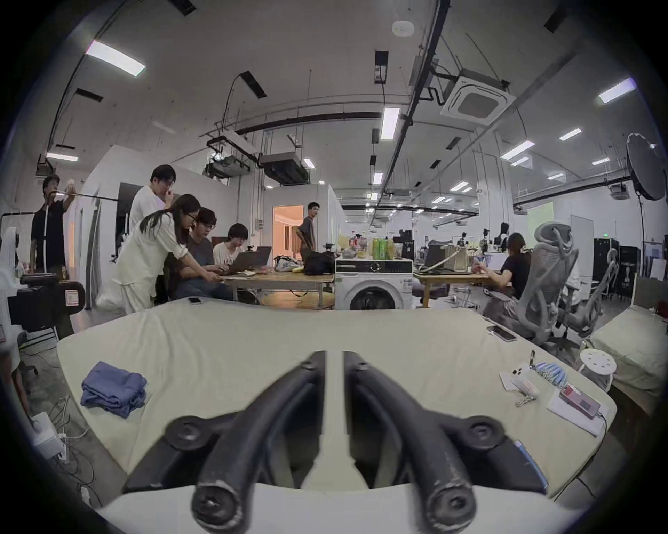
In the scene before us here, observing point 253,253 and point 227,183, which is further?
point 227,183

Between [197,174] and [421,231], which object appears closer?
[197,174]

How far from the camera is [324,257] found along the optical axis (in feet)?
4.723

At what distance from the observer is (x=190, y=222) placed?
1145 millimetres

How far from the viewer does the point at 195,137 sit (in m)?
4.711

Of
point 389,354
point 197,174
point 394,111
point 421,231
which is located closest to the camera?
point 389,354

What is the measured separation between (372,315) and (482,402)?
0.775 metres

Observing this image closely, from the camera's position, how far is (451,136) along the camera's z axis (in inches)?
213.41

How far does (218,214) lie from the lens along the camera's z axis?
5259 millimetres

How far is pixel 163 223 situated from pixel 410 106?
4235 mm

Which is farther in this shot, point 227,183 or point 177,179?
point 227,183

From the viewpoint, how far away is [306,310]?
3.781 feet

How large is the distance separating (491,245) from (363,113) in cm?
420.8

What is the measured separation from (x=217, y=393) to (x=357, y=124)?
23.885ft

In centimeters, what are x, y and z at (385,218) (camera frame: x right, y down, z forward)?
(220.7, -207.9, 809.4)

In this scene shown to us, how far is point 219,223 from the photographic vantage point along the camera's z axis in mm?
5315

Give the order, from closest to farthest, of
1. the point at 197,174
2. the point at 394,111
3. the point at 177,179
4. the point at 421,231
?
the point at 394,111 < the point at 177,179 < the point at 197,174 < the point at 421,231

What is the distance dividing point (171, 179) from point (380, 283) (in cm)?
189.8

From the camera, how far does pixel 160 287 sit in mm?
1247

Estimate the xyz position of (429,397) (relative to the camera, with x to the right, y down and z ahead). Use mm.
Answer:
(234, 319, 380)

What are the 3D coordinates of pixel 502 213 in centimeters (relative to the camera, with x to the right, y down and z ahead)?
(529.9, -167.7, 460.0)

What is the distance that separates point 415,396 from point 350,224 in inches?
319.03

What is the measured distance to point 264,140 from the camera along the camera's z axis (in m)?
5.520
